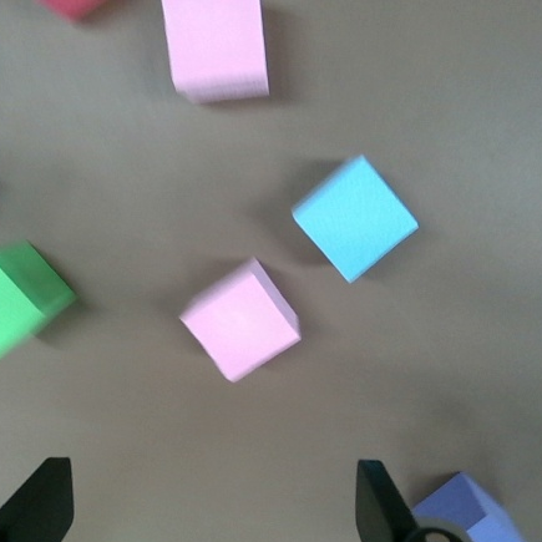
Q1. Which side edge, right or left, could the blue block at column 353, row 217 reach only after the longer sideways trip?
A1. Left

Q2. Suppose the image is mirrored top-to-bottom; is the pink block at column 217, row 44 then positioned higher in it than the purple block at column 460, row 501?
A2. No

Q3. If a reach ended at the pink block at column 217, row 44 instead of the green cube at column 6, row 293, which way must the arm go to fix it, right or left?
A3. Left

Q4. An instruction says 'move ___ from the green cube at column 6, row 293 to reach the pink block at column 217, row 44' in the camera's view. Which word would make it wrong, right or left?
A4. Left

